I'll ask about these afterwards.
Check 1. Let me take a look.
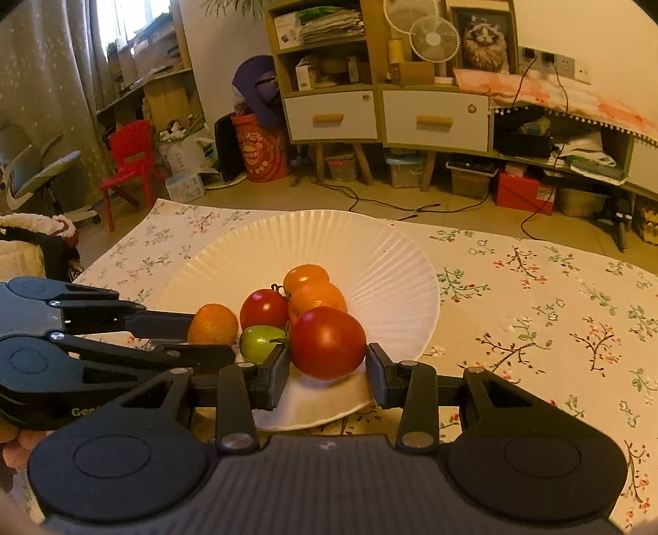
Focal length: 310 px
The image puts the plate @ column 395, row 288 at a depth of 22 cm.
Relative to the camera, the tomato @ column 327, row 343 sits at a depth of 14 cm.
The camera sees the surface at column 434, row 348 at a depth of 20 cm.
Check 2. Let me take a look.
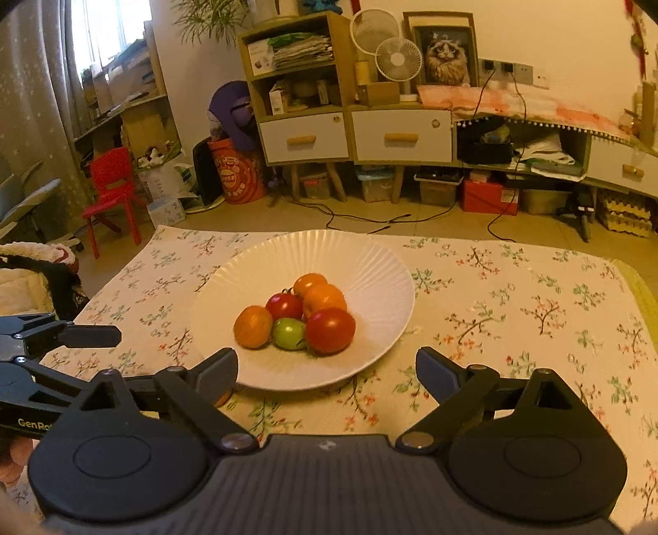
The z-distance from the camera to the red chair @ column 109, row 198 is 128 cm.
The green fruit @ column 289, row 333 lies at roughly 25 cm from the camera.
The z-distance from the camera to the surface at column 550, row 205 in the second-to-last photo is 83 cm.
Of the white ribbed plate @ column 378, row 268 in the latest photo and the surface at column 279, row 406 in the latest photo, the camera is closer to the surface at column 279, row 406 in the latest photo.
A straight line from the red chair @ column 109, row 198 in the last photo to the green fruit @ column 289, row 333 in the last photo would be 159 cm long.
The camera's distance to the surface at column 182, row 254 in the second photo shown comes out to 46 cm.
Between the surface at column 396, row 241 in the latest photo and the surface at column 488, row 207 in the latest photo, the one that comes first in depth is the surface at column 396, row 241 in the latest photo.
